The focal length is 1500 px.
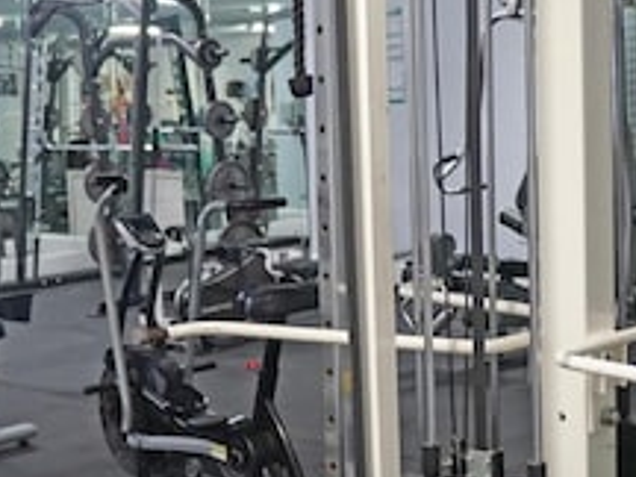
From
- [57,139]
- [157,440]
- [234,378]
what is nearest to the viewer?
[157,440]

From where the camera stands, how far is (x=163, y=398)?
4.80 m

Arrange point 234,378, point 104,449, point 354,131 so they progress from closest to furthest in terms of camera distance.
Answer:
point 354,131
point 104,449
point 234,378

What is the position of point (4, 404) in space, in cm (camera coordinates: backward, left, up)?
(-648, 128, -69)

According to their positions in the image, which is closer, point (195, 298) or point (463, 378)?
point (463, 378)

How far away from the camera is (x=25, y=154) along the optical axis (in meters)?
9.23

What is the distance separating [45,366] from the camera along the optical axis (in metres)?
7.30

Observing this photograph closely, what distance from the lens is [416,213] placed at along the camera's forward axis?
82.6 inches

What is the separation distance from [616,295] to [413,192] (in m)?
0.58

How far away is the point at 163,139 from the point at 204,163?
33 centimetres

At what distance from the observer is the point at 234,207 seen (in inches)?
250

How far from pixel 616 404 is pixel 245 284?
13.1ft

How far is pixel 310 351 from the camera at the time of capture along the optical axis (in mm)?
7402

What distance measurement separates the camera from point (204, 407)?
191 inches

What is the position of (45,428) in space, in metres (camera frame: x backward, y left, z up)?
(-5.99, 1.03, -0.73)

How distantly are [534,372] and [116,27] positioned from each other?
24.7 feet

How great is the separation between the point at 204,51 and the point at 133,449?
2.83 meters

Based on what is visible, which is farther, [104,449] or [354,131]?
[104,449]

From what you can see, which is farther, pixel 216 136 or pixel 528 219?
pixel 216 136

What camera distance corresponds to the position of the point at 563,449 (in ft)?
7.78

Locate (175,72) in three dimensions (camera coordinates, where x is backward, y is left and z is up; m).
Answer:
(-9.82, 0.90, 1.06)

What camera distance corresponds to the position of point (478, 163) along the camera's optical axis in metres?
2.24

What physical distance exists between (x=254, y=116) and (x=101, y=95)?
1452mm
